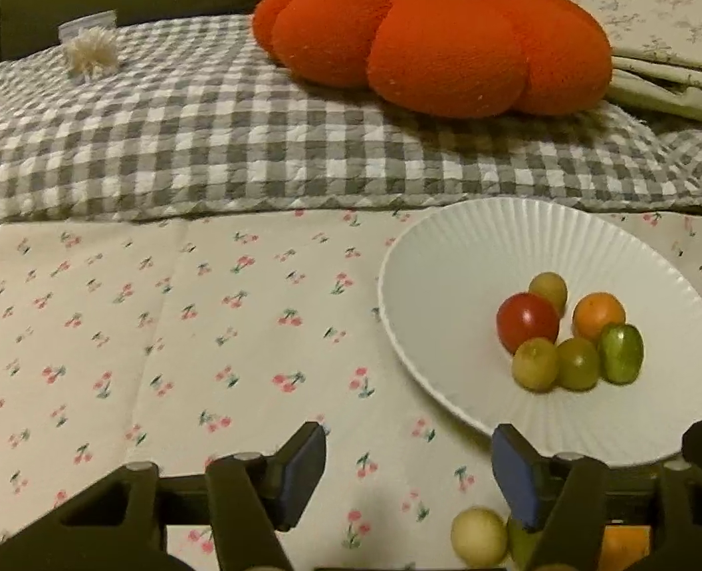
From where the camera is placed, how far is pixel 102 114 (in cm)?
38.5

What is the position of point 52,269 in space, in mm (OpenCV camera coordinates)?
(-235, -16, 338)

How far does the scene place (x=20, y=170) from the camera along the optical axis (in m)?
0.359

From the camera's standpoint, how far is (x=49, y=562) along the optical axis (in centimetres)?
5.6

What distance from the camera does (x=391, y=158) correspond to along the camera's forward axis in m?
0.381

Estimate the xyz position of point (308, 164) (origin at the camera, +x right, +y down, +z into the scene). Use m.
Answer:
(-0.034, -0.093, 0.376)

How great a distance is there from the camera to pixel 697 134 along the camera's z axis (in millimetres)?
498

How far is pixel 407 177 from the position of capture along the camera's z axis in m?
0.379

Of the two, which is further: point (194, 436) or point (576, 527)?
point (194, 436)

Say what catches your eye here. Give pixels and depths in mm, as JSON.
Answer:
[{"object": "pale yellow fruit", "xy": [478, 536], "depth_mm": 184}, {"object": "cherry-print cloth", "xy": [162, 336], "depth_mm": 291}, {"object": "checked blanket", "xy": [216, 136], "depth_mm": 376}]

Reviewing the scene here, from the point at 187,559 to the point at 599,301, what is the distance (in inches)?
10.41

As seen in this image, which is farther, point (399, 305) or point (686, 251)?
point (686, 251)

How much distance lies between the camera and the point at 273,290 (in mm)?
321

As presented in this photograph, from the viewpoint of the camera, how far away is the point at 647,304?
284 millimetres

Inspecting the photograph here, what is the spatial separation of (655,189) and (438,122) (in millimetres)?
211

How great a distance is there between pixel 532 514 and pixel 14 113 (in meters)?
0.571

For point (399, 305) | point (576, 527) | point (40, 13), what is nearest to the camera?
point (576, 527)

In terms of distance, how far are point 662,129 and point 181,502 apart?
68.5 centimetres
